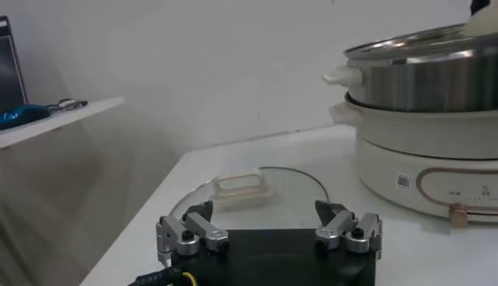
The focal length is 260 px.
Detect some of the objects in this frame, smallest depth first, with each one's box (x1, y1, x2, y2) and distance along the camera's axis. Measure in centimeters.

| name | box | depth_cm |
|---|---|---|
| stainless steel steamer pot | [324, 24, 498, 113] | 25.8 |
| white electric cooker | [324, 25, 498, 226] | 28.3 |
| white wall shelf | [0, 98, 124, 148] | 37.2 |
| clear glass lid | [170, 166, 329, 229] | 45.8 |

